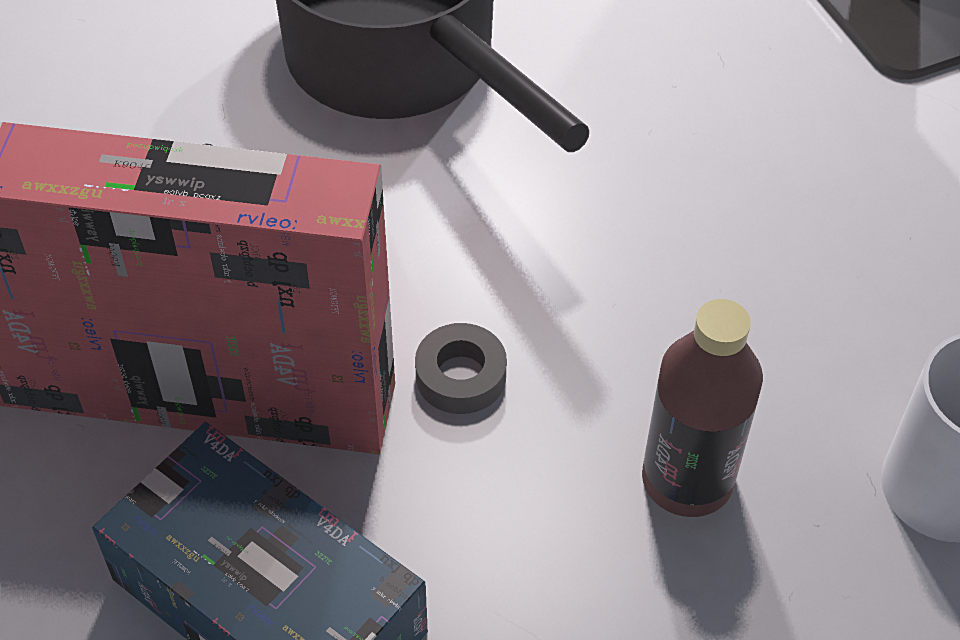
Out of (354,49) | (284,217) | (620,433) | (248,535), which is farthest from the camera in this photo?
(354,49)

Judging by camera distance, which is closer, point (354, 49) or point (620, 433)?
point (620, 433)

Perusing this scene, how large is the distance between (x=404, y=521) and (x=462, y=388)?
0.318ft

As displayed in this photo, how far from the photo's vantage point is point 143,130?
115.9cm

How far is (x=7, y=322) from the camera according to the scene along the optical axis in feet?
3.040

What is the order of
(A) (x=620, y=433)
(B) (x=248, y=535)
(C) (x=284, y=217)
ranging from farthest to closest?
1. (A) (x=620, y=433)
2. (B) (x=248, y=535)
3. (C) (x=284, y=217)

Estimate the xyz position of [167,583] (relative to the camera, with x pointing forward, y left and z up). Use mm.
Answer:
(858, 176, -148)

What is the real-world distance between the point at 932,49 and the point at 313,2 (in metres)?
0.495

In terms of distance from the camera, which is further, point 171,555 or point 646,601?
point 646,601

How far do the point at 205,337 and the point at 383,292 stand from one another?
0.109 metres

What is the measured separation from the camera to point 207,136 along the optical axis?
1.156 metres

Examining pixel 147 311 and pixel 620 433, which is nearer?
pixel 147 311

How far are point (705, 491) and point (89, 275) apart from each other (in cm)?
39.0

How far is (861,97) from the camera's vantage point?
1186 millimetres

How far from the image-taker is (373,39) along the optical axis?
1100mm

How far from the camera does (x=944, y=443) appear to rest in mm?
884

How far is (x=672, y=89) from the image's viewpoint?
1.189 meters

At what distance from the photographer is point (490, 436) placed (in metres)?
0.997

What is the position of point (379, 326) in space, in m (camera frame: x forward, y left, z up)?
(0.916, 0.060, -0.004)

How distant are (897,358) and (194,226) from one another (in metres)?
0.493

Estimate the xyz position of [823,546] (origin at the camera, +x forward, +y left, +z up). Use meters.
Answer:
(0.951, -0.214, -0.141)

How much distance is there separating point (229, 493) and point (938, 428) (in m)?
0.413

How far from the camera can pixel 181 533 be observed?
2.877 ft
